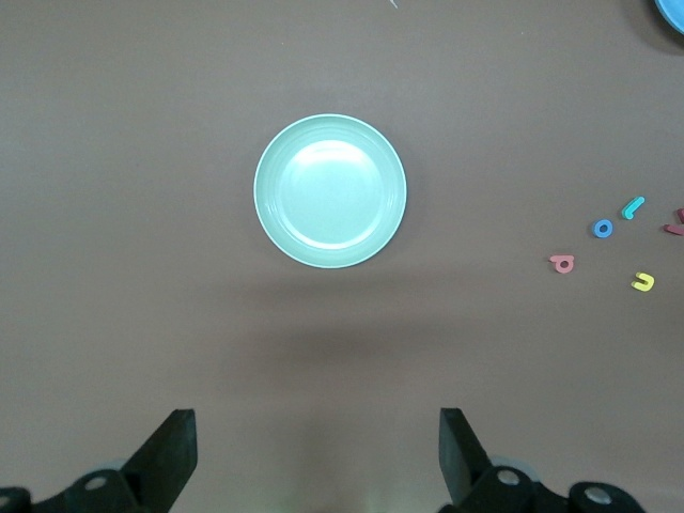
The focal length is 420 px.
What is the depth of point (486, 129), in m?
0.540
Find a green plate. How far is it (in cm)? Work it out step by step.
Location: (328, 181)
Endpoints: (330, 114), (330, 267)
Size in pixels = 267 - 114 = 153 px
True size ~ 19.6 cm
Depth = focal length * true size / size in pixels = 420 * 19.6 / 153 = 53.8 cm
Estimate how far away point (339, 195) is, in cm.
55.4
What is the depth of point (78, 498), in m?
0.098
